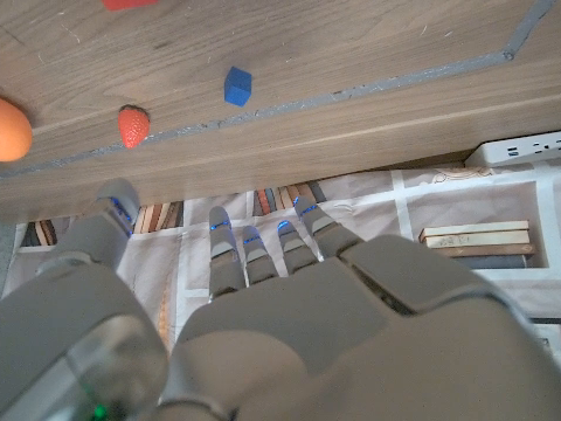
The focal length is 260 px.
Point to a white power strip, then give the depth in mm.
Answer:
(526, 149), 469 mm

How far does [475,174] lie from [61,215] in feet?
3.38

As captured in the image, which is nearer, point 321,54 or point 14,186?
point 321,54

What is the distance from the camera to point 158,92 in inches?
12.59

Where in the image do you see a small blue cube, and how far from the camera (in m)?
[237,85], 0.290 m

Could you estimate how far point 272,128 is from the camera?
0.41 meters

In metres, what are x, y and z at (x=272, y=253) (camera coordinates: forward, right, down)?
(0.567, -0.018, 0.086)

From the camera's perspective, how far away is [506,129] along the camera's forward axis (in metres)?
0.46

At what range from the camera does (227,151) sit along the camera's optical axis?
1.517 feet

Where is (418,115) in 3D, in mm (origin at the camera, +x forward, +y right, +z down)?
(405, 200, -127)

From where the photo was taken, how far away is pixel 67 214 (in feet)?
2.39

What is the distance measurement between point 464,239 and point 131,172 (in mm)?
630

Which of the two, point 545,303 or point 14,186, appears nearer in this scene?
point 545,303

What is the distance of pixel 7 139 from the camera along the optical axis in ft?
0.95

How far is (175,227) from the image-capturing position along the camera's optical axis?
0.66 m

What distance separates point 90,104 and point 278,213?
0.38 m

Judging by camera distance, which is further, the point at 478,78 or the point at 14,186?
the point at 14,186

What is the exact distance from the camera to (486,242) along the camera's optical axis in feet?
1.54

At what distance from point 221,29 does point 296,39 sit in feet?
0.25
